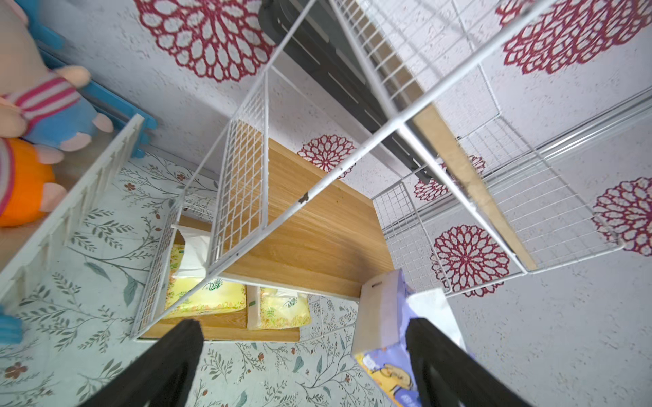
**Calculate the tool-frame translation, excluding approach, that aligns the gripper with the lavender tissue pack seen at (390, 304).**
Right 7.8 cm; down 9.6 cm

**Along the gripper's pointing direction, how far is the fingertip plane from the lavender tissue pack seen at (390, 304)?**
Approx. 9.3 cm

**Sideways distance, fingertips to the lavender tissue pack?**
Right 7.8 cm

